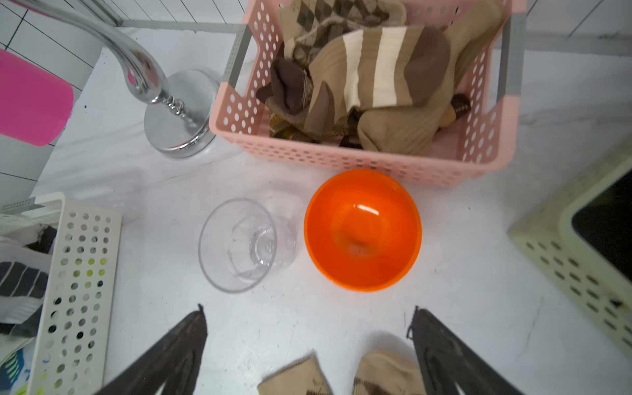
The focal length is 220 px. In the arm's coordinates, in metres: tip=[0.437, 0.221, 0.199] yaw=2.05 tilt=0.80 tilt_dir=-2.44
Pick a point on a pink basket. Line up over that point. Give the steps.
Pink basket: at (472, 148)
Going straight down, the gripper lands at: (342, 292)
Error right in the picture ≈ 0.143 m
Error up in the picture ≈ 0.135 m
Picture right, in the arm's axes = (cos(yaw), sin(yaw)) = (cos(2.05), sin(2.05)) = (-0.461, 0.887)
Picture up, in the arm's axes = (-sin(yaw), cos(yaw)) = (-0.887, -0.461)
Move = error right · picture right + error up · picture up = 0.143 · (-0.461, 0.887) + 0.135 · (-0.887, -0.461) = (-0.186, 0.065) m
New position = tip + move = (0.437, 0.221) + (-0.186, 0.065) = (0.251, 0.286) m
Length of the move = √((-0.186)² + 0.065²) = 0.197 m
Lined up to begin with (within 0.02 m)? 0.197 ≥ 0.02, so no
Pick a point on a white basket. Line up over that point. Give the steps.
White basket: at (69, 359)
Going straight down, the gripper lands at: (342, 292)
Error right in the picture ≈ -0.346 m
Error up in the picture ≈ -0.080 m
Picture right, in the arm's axes = (cos(yaw), sin(yaw)) = (cos(2.05), sin(2.05)) = (-0.461, 0.887)
Picture up, in the arm's axes = (-sin(yaw), cos(yaw)) = (-0.887, -0.461)
Move = error right · picture right + error up · picture up = -0.346 · (-0.461, 0.887) + (-0.080) · (-0.887, -0.461) = (0.230, -0.270) m
New position = tip + move = (0.437, 0.221) + (0.230, -0.270) = (0.667, -0.049) m
Length of the move = √(0.230² + (-0.270)²) = 0.355 m
Lined up to begin with (within 0.02 m)? 0.355 ≥ 0.02, so no
